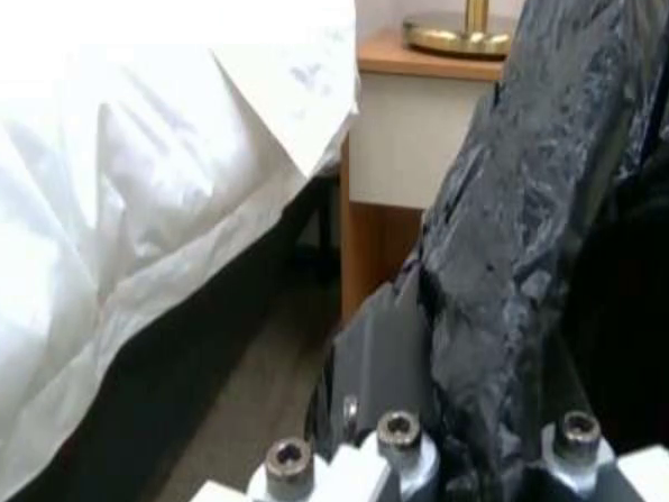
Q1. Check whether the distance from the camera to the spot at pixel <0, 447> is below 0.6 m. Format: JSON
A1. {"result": true}

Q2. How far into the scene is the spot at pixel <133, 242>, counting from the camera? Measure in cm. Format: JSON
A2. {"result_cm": 41.3}

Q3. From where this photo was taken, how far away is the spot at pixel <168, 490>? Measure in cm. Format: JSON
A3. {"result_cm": 80.7}

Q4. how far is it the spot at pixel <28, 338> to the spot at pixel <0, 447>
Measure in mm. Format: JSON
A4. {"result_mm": 42}

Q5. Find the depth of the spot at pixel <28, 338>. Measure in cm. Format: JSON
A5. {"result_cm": 29.9}

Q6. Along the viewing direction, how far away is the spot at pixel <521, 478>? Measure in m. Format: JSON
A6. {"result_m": 0.086}

